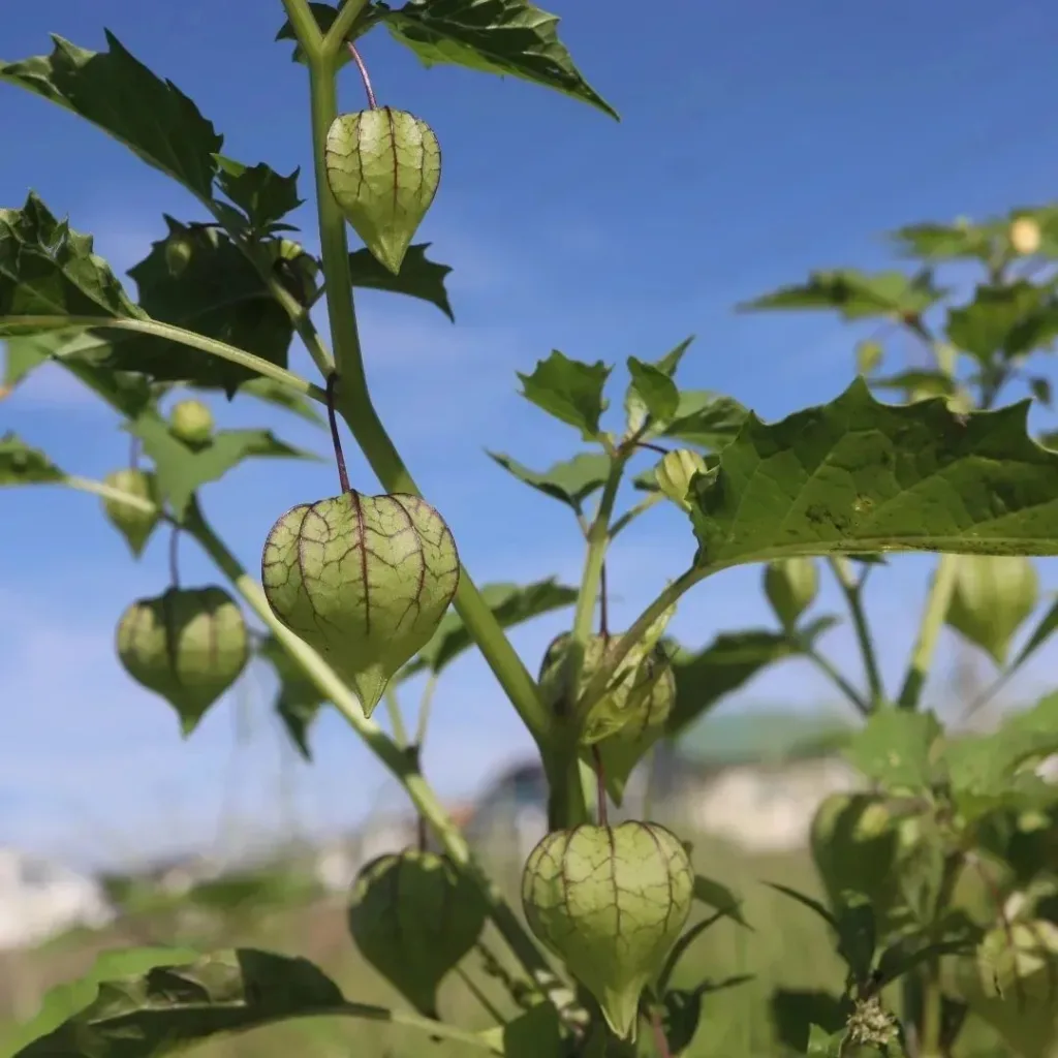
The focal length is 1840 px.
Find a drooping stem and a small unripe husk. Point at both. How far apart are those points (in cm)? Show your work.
Drooping stem: at (336, 434), depth ≈ 26.2 cm
Small unripe husk: at (611, 909), depth ≈ 26.6 cm
Offset across the image ≈ 7.9 cm
Depth offset = 26.6 - 26.2 = 0.4 cm
Distance = √(offset across the image² + depth offset²) = √(7.9² + 0.4²) = 7.9 cm
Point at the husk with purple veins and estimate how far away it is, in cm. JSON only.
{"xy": [361, 582], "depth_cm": 24.8}
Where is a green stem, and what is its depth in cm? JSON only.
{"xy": [363, 402], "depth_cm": 26.9}
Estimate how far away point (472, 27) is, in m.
0.273
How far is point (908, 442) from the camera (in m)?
0.239
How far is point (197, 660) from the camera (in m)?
0.365
